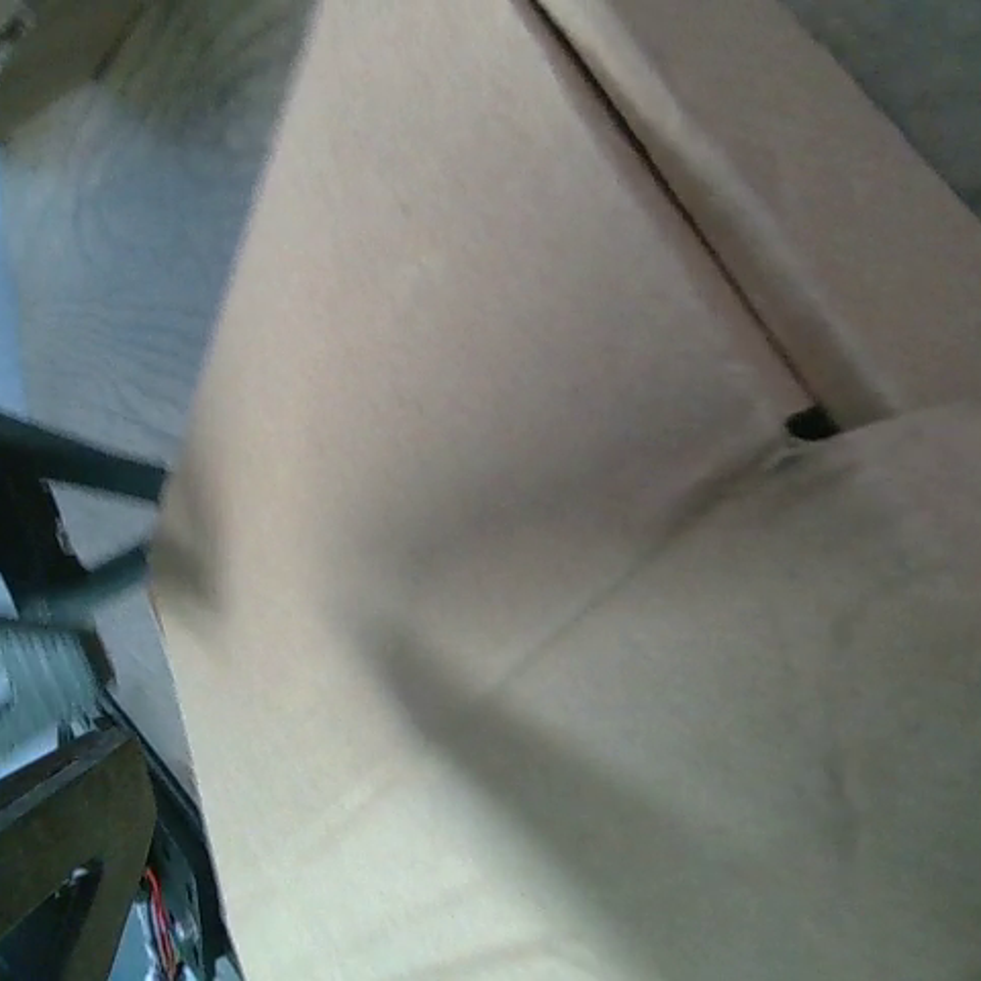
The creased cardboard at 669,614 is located 3.6 cm from the end effector's fingertips.
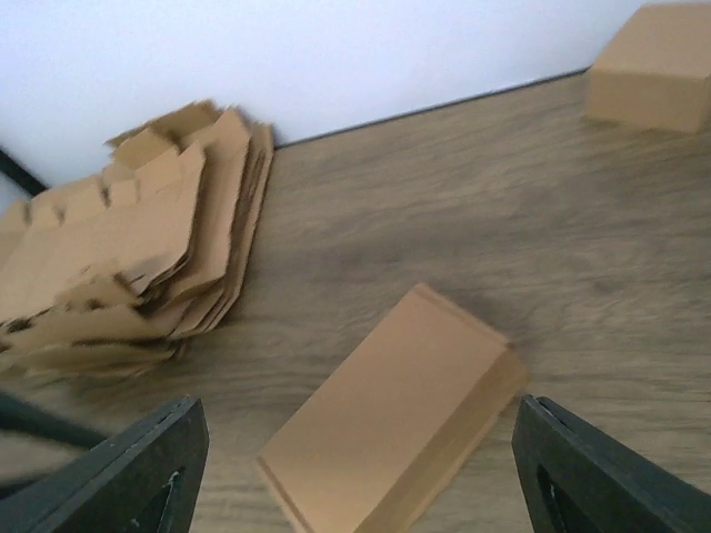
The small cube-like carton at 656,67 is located 44.8 cm from the end effector's fingertips.
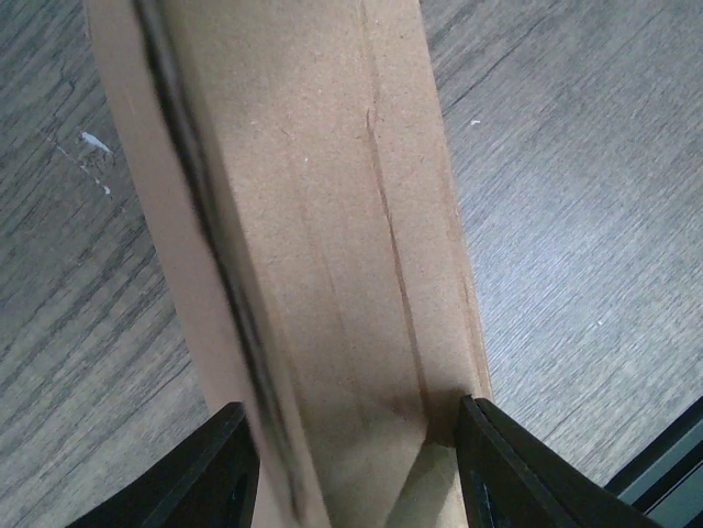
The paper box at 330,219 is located 4.6 cm from the end effector's fingertips.
